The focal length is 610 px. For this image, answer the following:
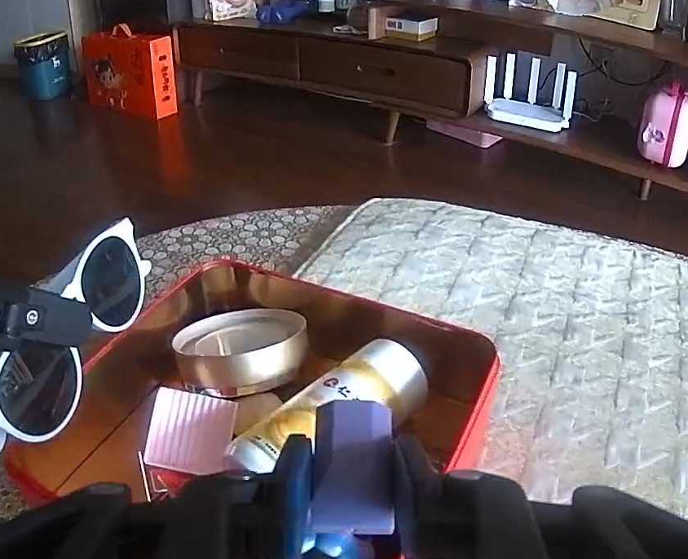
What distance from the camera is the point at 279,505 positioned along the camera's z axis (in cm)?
9.7

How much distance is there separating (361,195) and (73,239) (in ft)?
2.512

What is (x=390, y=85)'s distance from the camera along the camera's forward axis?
170.1cm

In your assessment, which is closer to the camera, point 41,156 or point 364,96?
point 364,96

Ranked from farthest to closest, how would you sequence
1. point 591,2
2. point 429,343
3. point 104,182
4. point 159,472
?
point 104,182
point 591,2
point 429,343
point 159,472

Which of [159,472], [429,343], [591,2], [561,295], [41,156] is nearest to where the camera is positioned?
[159,472]

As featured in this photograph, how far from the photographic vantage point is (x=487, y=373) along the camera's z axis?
0.273 metres

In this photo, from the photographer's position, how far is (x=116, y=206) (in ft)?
5.254

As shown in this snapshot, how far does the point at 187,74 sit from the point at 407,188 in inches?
42.22

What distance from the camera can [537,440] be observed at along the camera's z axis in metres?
0.316

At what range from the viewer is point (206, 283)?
0.353 m

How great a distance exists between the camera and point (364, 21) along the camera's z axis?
1665 mm

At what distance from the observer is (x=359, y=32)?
1701 millimetres

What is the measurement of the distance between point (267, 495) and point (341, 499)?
2.9 cm

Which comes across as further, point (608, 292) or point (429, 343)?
point (608, 292)

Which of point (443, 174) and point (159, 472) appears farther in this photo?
point (443, 174)

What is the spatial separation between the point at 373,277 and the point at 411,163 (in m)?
1.368

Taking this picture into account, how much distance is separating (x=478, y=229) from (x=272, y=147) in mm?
1477

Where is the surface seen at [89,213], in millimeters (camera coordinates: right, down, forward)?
(-703, -186, 1572)

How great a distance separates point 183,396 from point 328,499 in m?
0.190

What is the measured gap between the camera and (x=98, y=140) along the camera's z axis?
2.000 m

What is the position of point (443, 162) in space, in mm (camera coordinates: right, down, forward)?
(291, -347, 1759)

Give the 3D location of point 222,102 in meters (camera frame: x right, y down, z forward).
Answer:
(-0.460, -0.676, 2.216)
